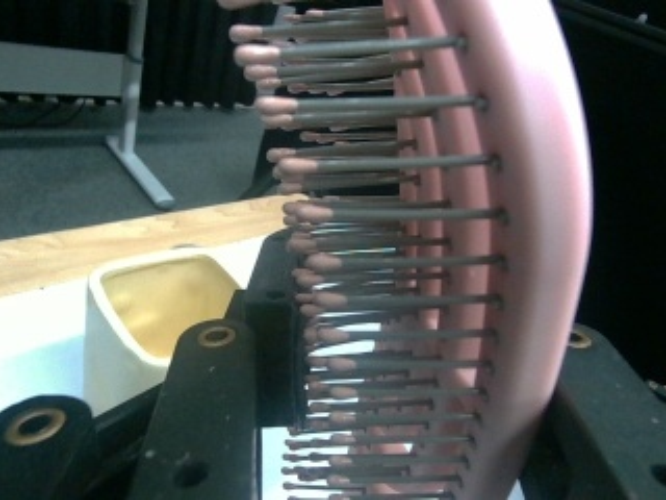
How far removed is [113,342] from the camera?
0.731 ft

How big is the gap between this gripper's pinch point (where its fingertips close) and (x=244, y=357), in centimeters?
5.0

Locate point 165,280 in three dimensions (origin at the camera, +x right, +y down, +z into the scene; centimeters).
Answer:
(-10.7, 1.9, 28.6)

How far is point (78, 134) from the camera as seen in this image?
178.5cm

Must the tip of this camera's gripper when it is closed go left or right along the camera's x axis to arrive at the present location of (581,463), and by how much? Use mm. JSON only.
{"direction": "right", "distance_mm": 24}

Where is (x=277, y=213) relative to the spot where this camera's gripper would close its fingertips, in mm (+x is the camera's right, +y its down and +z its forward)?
(-83, -57, 503)

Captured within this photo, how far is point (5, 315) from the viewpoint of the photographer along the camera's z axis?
1.087 ft

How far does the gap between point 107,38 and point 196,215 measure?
4.829ft

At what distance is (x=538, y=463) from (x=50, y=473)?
66mm

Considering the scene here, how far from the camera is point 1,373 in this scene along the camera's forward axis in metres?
0.29

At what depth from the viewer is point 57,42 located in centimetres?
154.9

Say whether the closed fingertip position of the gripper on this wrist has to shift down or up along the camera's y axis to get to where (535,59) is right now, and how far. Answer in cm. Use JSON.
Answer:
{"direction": "up", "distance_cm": 2.9}

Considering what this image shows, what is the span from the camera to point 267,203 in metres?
0.64

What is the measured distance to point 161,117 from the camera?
2163mm

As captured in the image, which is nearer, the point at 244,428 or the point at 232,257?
the point at 244,428

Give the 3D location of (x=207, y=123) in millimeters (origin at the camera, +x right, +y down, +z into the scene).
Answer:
(-640, -639, 2279)

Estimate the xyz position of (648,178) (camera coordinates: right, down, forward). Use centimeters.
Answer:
(62.9, -14.4, 90.9)

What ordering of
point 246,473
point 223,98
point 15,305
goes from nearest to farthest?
1. point 246,473
2. point 15,305
3. point 223,98

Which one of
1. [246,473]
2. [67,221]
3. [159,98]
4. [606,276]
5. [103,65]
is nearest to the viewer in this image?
[246,473]

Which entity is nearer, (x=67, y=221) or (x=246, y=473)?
(x=246, y=473)

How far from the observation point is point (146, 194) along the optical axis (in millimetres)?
1604

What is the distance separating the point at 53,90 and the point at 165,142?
1.721 feet

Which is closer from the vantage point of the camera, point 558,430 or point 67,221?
point 558,430

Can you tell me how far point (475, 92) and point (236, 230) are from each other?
515mm

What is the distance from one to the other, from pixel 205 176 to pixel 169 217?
1.38m

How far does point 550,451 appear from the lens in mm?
66

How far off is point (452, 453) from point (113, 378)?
0.692 feet
